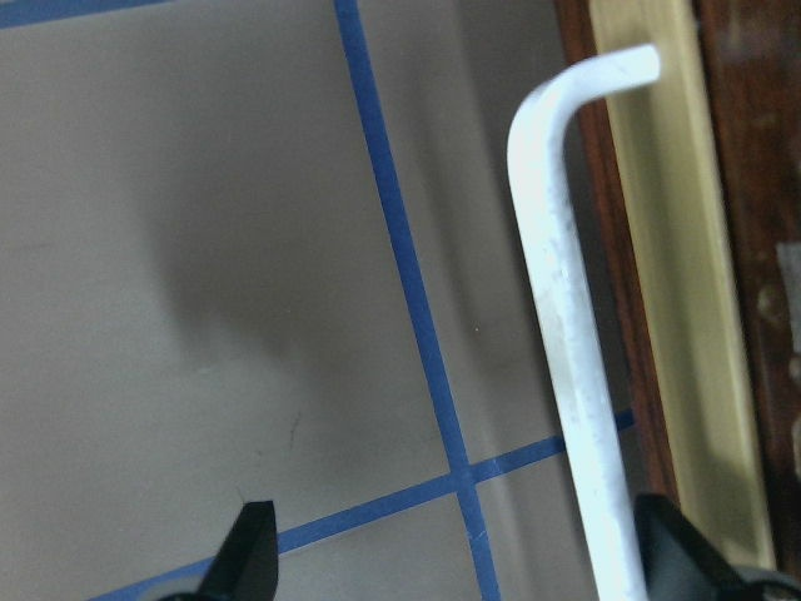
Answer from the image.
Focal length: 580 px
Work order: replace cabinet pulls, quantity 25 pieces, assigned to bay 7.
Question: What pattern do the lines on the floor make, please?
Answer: A grid of blue lines

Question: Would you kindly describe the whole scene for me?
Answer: The photo looks down at a greyish tiled floor with blue lines between the tiles. On the right, a white bar with a bent end stands out in front of a dark brown and tan surface. Dark gripper fingers show at the bottom edge.

Question: how far the whitish handle @ column 568, row 351 from gripper fingers
(Unit: cm) Don't use digits.
Answer: Six centimetres

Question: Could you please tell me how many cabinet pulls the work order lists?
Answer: 25 pieces

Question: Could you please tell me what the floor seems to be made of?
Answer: The floor seems to be made of smooth tiles, possibly ceramic.

